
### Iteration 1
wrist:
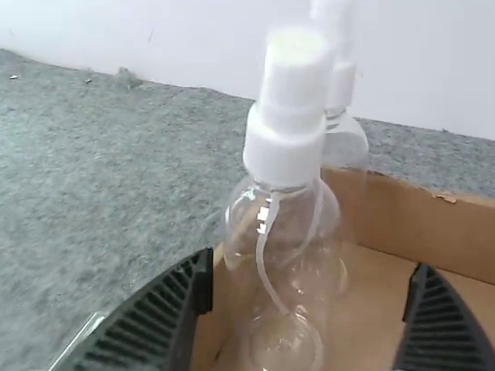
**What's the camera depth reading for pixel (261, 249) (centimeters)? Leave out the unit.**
13.9


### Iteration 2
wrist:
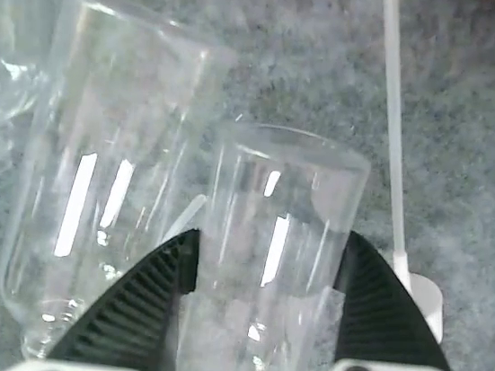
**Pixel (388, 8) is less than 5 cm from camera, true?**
no

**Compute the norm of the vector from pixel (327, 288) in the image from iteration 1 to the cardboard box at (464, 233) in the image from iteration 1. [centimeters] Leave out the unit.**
7.5


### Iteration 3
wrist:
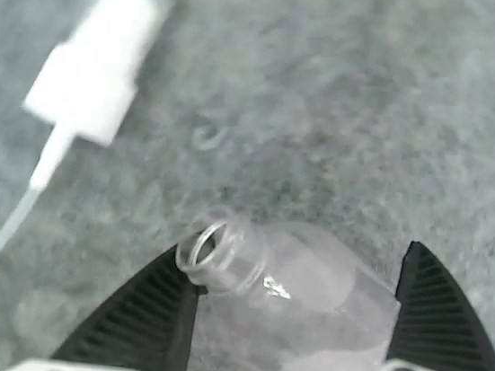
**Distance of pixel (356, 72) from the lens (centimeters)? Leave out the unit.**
14.4

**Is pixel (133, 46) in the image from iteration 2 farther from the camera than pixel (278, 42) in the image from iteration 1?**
yes

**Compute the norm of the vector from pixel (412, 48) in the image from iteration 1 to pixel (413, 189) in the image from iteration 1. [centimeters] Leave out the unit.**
16.8

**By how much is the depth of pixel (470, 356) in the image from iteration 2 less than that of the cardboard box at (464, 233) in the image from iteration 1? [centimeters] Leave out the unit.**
5.4

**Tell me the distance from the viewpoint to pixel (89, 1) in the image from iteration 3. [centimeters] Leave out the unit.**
11.7

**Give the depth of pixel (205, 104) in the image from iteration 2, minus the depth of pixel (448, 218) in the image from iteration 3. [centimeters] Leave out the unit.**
-3.6

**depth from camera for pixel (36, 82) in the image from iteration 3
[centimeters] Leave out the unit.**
10.8

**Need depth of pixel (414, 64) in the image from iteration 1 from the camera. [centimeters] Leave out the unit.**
32.6

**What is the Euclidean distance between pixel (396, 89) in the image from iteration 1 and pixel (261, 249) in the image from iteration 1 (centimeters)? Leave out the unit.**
26.0

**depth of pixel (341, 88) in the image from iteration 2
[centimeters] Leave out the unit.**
12.5

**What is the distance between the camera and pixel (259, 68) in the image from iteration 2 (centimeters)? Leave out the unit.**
12.5

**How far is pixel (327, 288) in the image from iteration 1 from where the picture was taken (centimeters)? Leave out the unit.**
21.6

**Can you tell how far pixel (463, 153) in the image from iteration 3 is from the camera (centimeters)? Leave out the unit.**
16.3

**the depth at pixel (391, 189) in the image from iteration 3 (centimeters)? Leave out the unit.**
15.6

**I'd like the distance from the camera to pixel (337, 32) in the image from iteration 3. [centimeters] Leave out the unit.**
14.0

